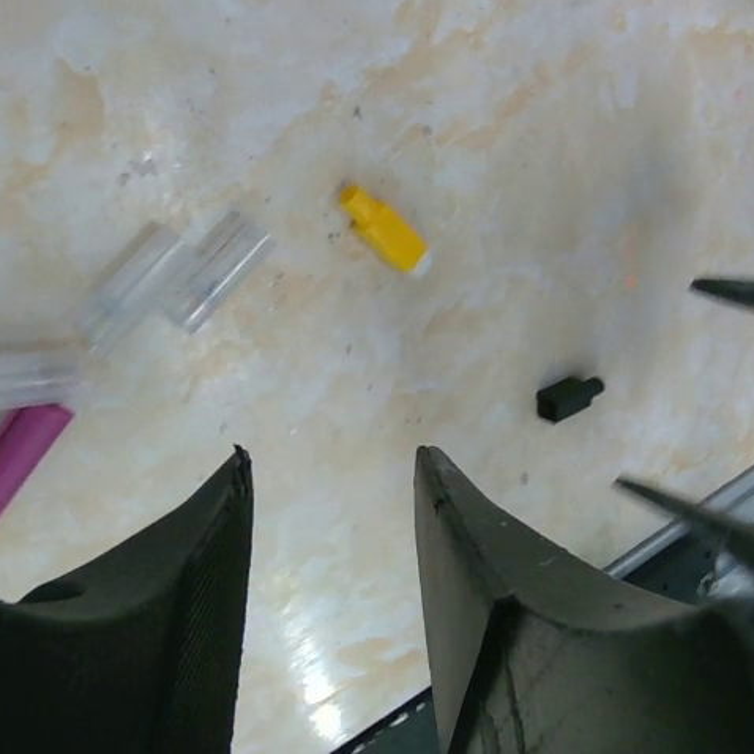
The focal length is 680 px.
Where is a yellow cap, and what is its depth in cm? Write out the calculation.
Position in the image: (380, 226)
Edges: (344, 190), (419, 264)
Size in the image = √((419 - 344)² + (264 - 190)²) = 105 px
True size ≈ 3.7 cm
Distance from the camera = focal length · true size / size in the image = 680 · 3.7 / 105 = 24.0 cm
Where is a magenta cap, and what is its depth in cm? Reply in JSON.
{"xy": [24, 437], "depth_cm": 19.0}
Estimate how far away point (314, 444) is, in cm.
25.3
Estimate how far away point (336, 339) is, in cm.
24.5
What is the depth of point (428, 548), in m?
0.12
